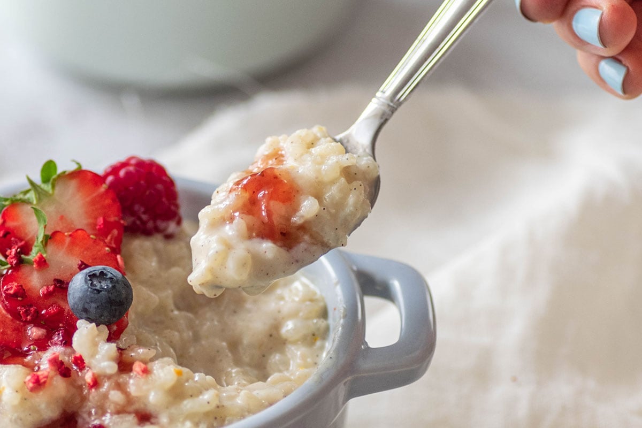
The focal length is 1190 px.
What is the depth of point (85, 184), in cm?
29.7
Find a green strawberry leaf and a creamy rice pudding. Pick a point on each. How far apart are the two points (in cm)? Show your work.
Green strawberry leaf: at (39, 237), depth ≈ 28.1 cm
Creamy rice pudding: at (280, 212), depth ≈ 27.1 cm
Offset in the image plane ≈ 5.7 cm
Depth offset = 28.1 - 27.1 = 1.0 cm
Total distance = sqrt(offset in the image plane^2 + depth offset^2) = sqrt(5.7^2 + 1.0^2) = 5.8 cm
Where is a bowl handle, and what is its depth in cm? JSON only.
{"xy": [411, 330], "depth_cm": 28.9}
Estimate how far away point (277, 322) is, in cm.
29.7
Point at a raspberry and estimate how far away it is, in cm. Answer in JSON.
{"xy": [145, 196], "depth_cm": 30.1}
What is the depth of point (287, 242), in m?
0.273
